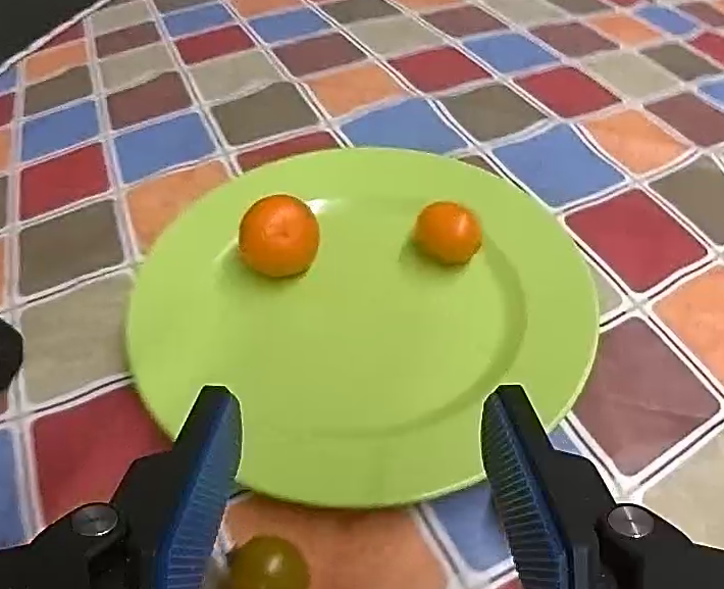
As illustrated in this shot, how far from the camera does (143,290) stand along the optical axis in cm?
29.2

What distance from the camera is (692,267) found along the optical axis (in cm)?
31.7

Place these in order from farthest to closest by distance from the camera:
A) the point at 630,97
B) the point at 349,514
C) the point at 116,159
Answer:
the point at 630,97, the point at 116,159, the point at 349,514

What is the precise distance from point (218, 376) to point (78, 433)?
0.07 metres

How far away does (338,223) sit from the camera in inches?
13.47

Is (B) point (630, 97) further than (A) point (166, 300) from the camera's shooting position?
Yes

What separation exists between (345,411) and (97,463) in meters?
0.11

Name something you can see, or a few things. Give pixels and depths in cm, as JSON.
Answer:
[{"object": "greenish round fruit", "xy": [267, 572], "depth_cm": 19.7}, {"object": "green plate", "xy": [354, 394], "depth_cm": 26.8}, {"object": "larger orange", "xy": [279, 233], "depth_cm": 30.2}, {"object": "checked tablecloth", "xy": [708, 159], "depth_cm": 38.7}, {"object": "smaller orange", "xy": [448, 233], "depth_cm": 30.5}]

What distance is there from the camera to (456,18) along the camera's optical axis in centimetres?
55.2

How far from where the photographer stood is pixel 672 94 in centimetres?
45.1

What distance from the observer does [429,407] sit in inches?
10.25

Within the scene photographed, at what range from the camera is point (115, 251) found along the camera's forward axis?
0.34 metres

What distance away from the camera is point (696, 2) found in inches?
23.89

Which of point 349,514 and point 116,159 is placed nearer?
point 349,514

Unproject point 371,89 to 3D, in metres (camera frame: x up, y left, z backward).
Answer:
(0.154, -0.007, -0.457)

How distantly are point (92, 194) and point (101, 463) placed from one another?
201 mm

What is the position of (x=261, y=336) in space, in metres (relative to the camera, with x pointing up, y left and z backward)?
(-0.020, 0.047, -0.291)

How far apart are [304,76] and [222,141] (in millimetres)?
105
